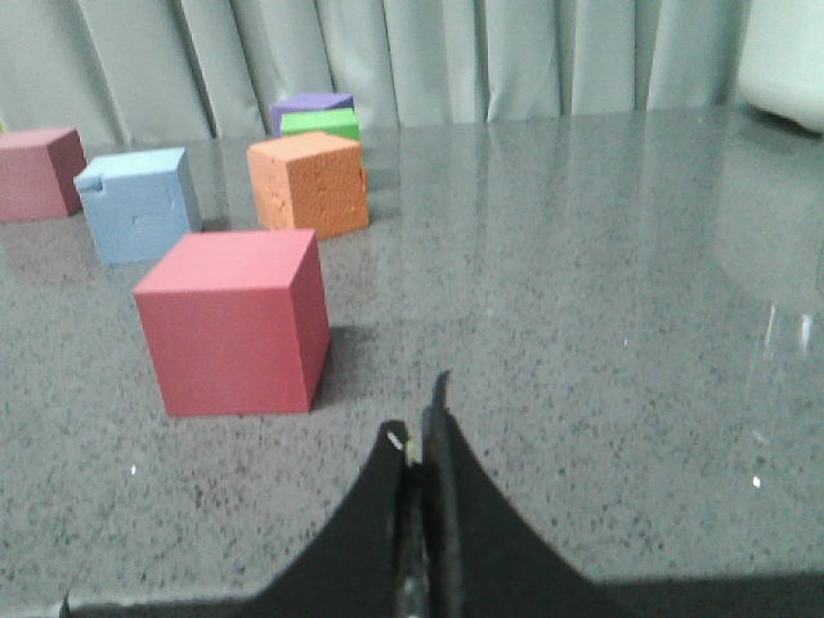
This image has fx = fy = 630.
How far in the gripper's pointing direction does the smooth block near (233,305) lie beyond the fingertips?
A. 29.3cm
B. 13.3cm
B
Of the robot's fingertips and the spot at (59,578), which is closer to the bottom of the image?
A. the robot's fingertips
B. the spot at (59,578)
B
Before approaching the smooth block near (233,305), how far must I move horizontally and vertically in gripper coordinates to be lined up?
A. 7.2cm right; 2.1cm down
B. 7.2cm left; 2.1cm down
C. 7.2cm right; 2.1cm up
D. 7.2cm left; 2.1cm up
B
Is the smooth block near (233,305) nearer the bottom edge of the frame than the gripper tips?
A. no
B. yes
A
